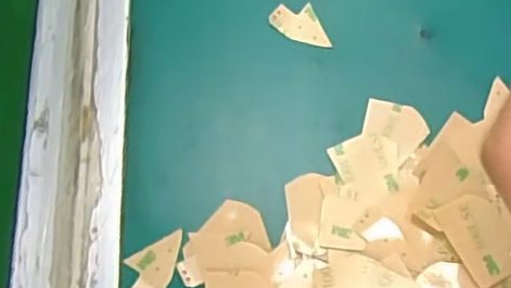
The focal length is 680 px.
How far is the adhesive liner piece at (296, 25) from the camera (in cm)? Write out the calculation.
Opposite edges: (268, 21), (327, 34)
Real span ≈ 2.4 cm
Span in pixels = √((327 - 268)² + (34 - 21)²) = 60 px
Depth = focal length × real span / span in pixels = 680 × 2.4 / 60 = 27.2 cm
